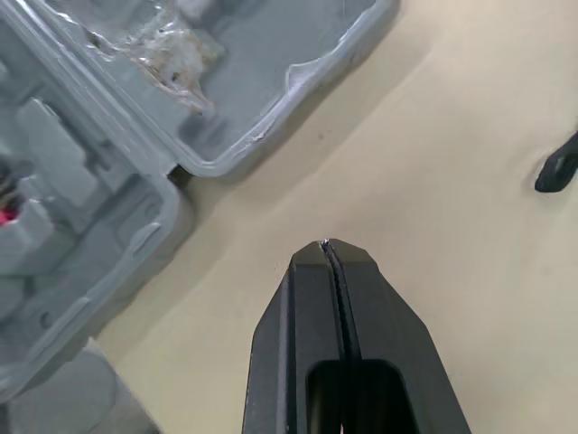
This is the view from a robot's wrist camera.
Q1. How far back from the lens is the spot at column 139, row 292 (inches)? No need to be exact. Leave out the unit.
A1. 6

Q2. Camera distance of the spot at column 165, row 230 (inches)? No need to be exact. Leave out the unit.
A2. 5

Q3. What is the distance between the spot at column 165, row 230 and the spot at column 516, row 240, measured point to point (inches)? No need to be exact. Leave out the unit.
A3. 5

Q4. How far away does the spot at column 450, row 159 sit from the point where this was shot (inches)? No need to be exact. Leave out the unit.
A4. 6

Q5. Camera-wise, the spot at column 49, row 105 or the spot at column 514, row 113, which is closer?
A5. spot at column 514, row 113

